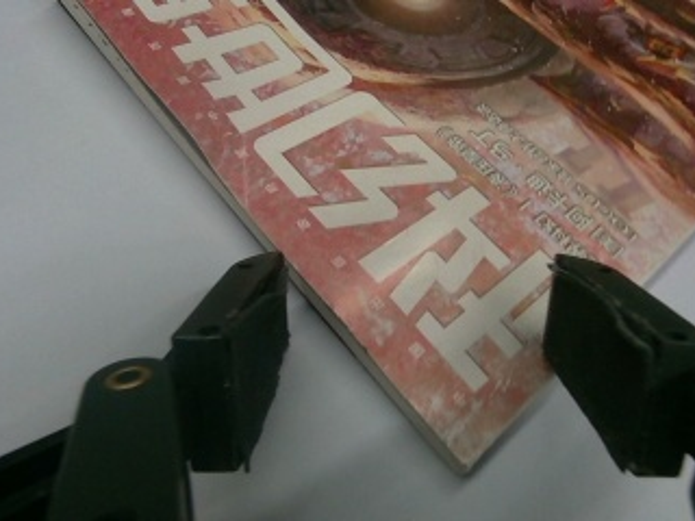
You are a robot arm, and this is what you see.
Which is more close to camera, the spot at pixel (674, 181) or the spot at pixel (444, 274)?
=> spot at pixel (444, 274)
Which is more close to camera, the spot at pixel (394, 370) or the spot at pixel (446, 213)?
=> spot at pixel (394, 370)
Which is more close to camera, the spot at pixel (611, 202) or the spot at pixel (611, 305)?
=> spot at pixel (611, 305)
From where this photo was taken, how far away is the spot at pixel (398, 426), in millimeters? Just the number.
=> 101
Next, the distance between the spot at pixel (446, 213) and the spot at pixel (398, 426). (Unit: millimeters) Just the number.
=> 55
I'd like to know the distance between the spot at pixel (611, 305) and the spot at pixel (444, 274). (Unit: millimeters) Just the number.
=> 46
How long would a straight line from the spot at pixel (674, 181) to the spot at pixel (611, 202) be, in millimeters? Just the number.
=> 26
